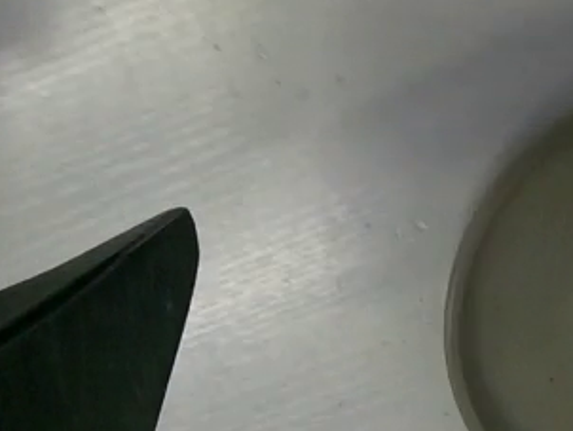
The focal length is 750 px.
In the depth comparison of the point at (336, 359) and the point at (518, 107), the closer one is the point at (518, 107).
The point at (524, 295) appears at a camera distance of 0.202m.
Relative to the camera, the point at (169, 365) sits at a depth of 0.146m.
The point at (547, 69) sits 0.186m from the camera.
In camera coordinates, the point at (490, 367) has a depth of 0.210m.
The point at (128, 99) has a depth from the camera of 0.210m.
